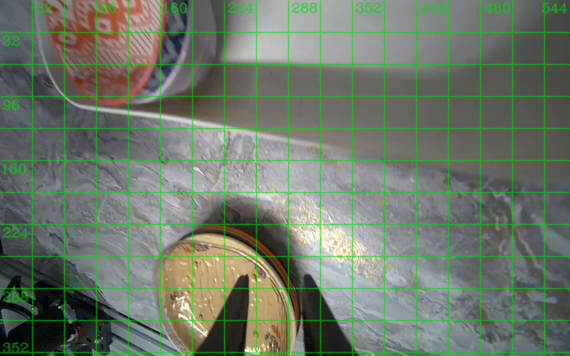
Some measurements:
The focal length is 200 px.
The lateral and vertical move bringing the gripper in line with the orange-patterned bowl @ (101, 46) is 0.142 metres left and 0.101 metres up.
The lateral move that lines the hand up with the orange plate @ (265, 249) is 0.007 metres left.
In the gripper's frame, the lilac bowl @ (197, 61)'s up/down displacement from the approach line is 0.090 metres up.
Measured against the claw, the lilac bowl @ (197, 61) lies left.
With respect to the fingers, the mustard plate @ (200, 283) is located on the left.
